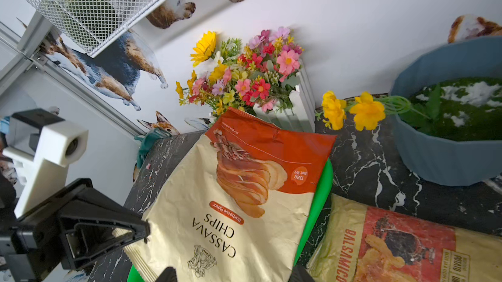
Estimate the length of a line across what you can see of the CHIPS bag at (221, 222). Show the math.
Real span ~ 18.9 cm
Opposite edges: (154, 201), (297, 247)
Apparent span = sqrt((297 - 154)**2 + (247 - 201)**2) = 150 px
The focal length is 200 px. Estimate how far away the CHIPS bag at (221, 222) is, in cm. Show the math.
Distance = focal length * real span / apparent span = 200 * 18.9 / 150 = 25.2 cm
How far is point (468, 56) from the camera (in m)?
0.247
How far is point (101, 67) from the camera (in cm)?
60.0
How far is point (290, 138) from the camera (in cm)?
34.8
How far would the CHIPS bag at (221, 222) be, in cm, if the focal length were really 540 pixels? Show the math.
Distance = focal length * real span / apparent span = 540 * 18.9 / 150 = 68.0 cm
